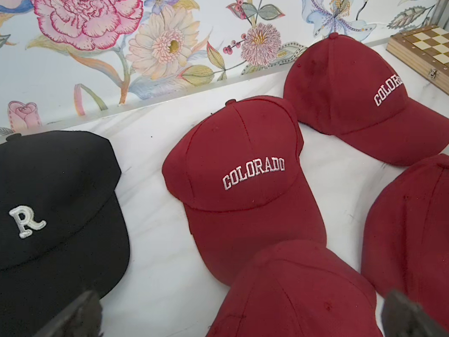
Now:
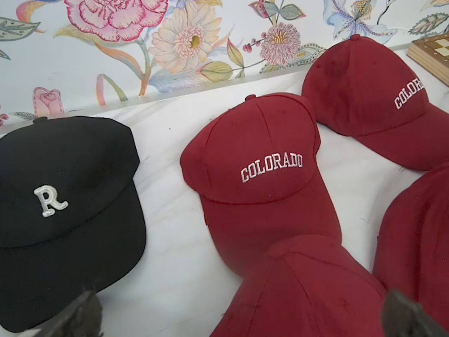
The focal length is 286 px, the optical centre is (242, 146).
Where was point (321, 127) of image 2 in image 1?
[303, 128]
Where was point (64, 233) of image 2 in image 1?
[43, 253]
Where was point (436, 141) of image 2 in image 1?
[416, 136]
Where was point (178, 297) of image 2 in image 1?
[164, 310]
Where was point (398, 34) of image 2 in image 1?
[377, 29]
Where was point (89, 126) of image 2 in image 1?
[65, 141]
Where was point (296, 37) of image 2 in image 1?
[276, 37]
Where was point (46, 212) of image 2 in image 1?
[23, 232]
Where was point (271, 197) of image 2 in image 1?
[254, 202]
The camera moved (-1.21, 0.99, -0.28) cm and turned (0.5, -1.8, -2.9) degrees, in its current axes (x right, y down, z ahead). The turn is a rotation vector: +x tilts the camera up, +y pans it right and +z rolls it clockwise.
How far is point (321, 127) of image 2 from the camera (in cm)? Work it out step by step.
Match in image 1: (303, 128)
Lens distortion: small
With the camera's turn undone = (303, 128) rotated by (-0.5, 1.8, 2.9) degrees = (313, 134)
Shift in x = 313 - 321 = -8 px, too small to triangulate
Depth ~ 46.7 cm
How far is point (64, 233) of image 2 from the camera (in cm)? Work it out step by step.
Match in image 1: (43, 253)
Lens distortion: small, but non-square pixels can throw off triangulation
Depth ~ 32.0 cm
